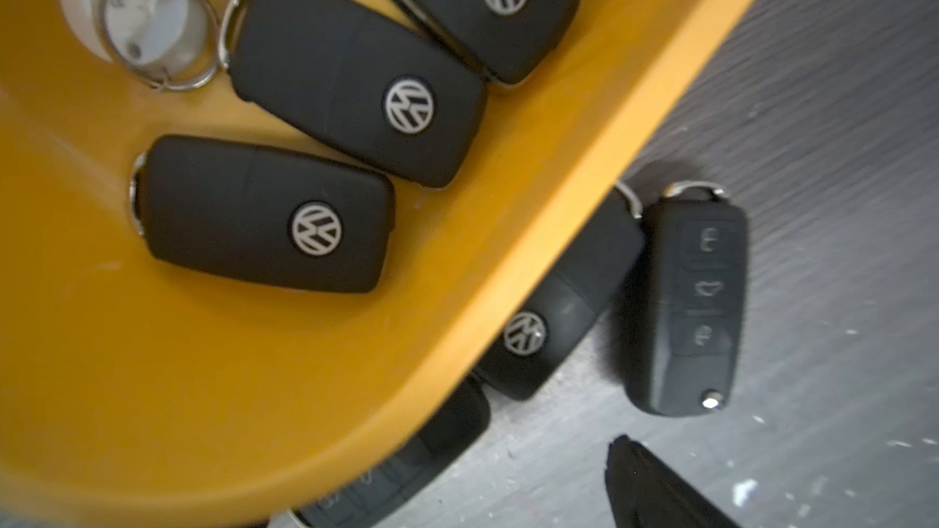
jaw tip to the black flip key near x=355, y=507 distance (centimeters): 3.2
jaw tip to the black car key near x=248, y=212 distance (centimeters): 7.8
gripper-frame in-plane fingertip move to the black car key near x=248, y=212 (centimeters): left: 4.7 and up: 5.8
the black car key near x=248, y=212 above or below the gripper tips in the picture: above
